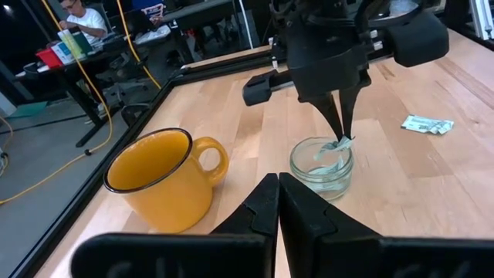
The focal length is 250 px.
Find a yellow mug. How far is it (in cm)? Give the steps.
Location: (177, 208)
Endpoints: (137, 212), (201, 137)
Span in pixels = sqrt((201 - 137)**2 + (212 - 137)**2) = 99 px
Real span ~ 11.8 cm
Depth = focal length * real span / span in pixels = 250 * 11.8 / 99 = 29.8 cm
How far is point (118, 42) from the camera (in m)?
2.002
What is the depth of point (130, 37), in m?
1.966
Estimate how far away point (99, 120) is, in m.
2.951
